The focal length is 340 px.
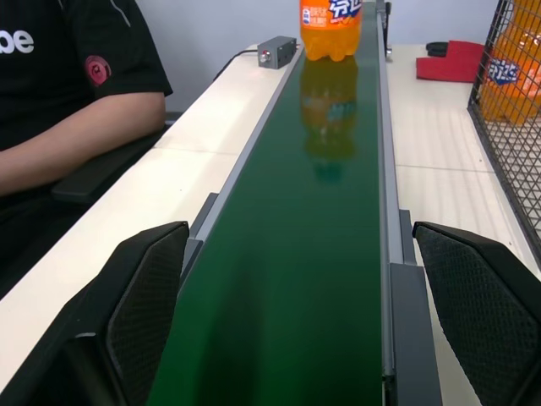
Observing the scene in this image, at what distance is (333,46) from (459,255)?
1.003 ft

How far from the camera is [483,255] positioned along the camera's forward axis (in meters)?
0.071

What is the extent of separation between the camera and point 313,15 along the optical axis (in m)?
0.323

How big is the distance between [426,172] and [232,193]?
0.200 meters

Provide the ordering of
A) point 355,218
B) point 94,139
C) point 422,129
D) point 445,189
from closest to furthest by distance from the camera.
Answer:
point 355,218 < point 445,189 < point 422,129 < point 94,139

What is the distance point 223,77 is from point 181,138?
0.201 metres

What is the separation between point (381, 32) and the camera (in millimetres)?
402

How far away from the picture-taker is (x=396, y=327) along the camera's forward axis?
11.3 cm

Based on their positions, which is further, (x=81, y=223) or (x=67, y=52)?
(x=67, y=52)

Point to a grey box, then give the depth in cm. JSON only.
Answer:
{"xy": [278, 50], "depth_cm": 53.1}

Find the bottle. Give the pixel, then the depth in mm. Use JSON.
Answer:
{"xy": [330, 30], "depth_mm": 323}

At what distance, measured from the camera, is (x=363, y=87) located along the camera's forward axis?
279mm

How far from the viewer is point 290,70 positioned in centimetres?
32.7

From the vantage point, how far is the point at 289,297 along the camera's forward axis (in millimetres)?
129

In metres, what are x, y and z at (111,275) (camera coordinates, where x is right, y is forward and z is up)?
(-0.031, 0.066, -0.014)

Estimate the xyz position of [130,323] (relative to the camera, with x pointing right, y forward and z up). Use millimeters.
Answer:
(-26, 62, -22)

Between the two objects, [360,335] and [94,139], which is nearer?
[360,335]

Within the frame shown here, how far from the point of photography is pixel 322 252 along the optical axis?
5.74 inches

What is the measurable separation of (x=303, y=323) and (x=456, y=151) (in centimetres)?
28.0
